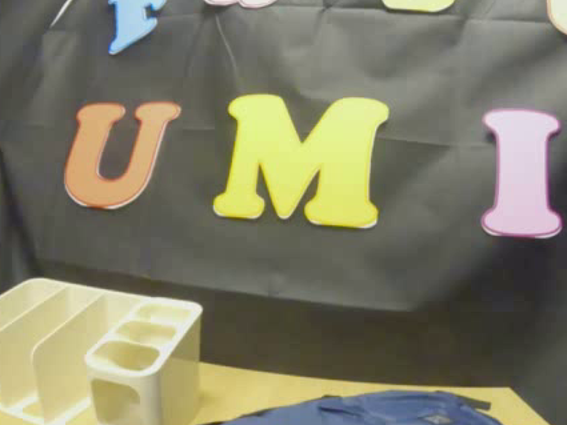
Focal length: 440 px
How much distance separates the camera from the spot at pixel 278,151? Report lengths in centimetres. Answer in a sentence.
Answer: From the viewpoint of this photo, the spot at pixel 278,151 is 92.1 cm away.
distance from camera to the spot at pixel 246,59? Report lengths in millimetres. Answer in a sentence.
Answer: The spot at pixel 246,59 sits 979 mm from the camera.
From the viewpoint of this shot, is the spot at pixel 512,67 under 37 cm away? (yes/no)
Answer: no
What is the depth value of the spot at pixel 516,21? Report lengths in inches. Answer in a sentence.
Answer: Measured from the camera, the spot at pixel 516,21 is 31.4 in away.
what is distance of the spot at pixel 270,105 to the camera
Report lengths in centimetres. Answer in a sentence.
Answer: Measured from the camera, the spot at pixel 270,105 is 94.2 cm away.
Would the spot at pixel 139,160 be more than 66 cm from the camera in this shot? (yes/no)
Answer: yes
